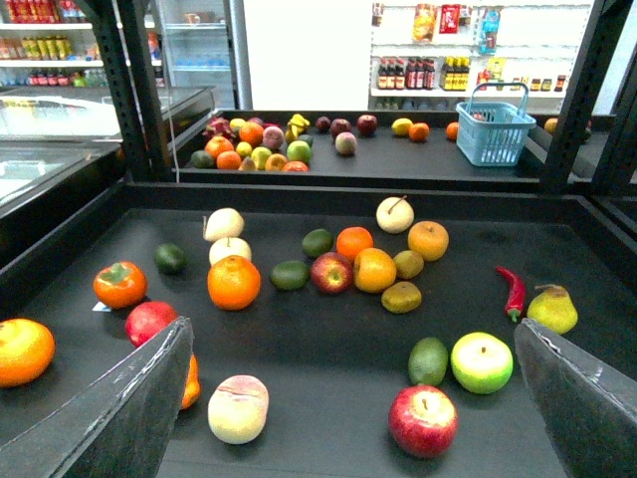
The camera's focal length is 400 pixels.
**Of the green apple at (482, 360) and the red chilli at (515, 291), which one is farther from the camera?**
Measured from the camera, the farther of the red chilli at (515, 291) and the green apple at (482, 360) is the red chilli.

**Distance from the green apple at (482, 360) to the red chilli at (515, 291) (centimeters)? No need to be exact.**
The red chilli at (515, 291) and the green apple at (482, 360) sit about 25 centimetres from each other.

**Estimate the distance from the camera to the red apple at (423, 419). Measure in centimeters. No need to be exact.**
The camera depth at the red apple at (423, 419) is 48 centimetres.

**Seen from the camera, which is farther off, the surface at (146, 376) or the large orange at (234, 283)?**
Measured from the camera, the farther of the surface at (146, 376) and the large orange at (234, 283) is the large orange at (234, 283).

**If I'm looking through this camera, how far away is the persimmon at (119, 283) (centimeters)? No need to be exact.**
The persimmon at (119, 283) is at a depth of 70 centimetres.

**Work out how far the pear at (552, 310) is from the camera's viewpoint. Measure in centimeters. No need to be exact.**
From where the picture was taken, the pear at (552, 310) is about 67 centimetres away.

